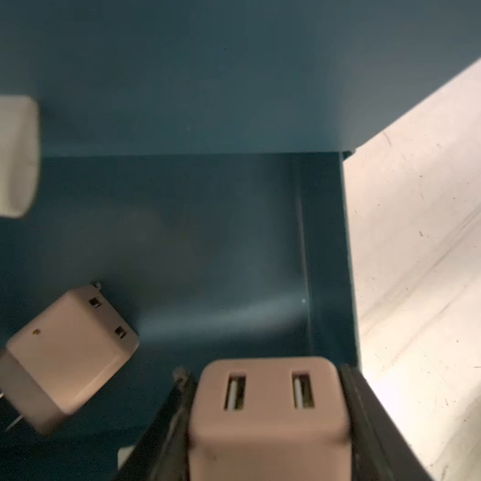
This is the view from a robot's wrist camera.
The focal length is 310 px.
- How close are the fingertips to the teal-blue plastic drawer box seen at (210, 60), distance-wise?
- 86 millimeters
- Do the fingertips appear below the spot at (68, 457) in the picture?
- no
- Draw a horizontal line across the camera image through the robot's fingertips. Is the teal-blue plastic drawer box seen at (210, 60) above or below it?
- above
